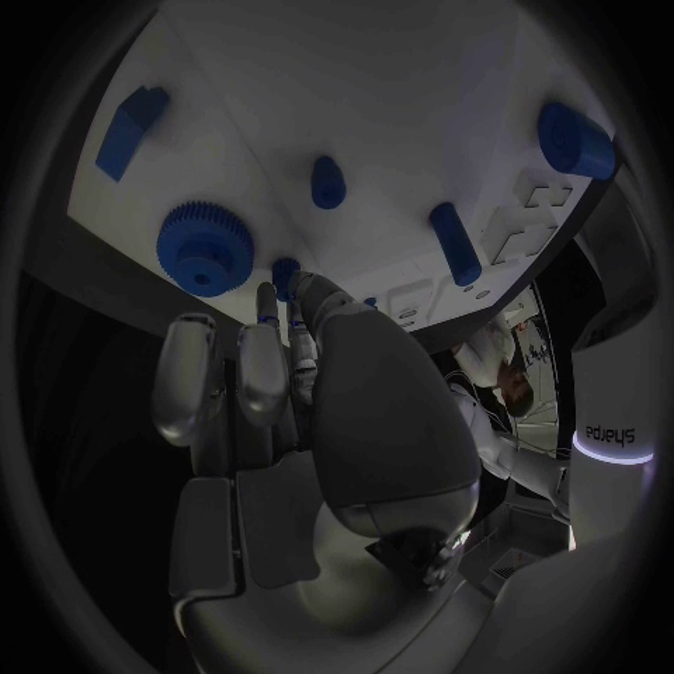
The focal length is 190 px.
Please give distance of the blue gear @ column 207, row 249 from the spot at pixel column 288, row 202. Report lengths in centimeters.
Answer:
4.9 cm
Report the depth value at the blue gear @ column 207, row 249. Report lengths in centimeters.
Answer:
8.4 cm
Looking from the camera, how much further away is the spot at pixel column 249, row 301 than the spot at pixel column 207, row 191 in centimeters?
Answer:
9.4 cm
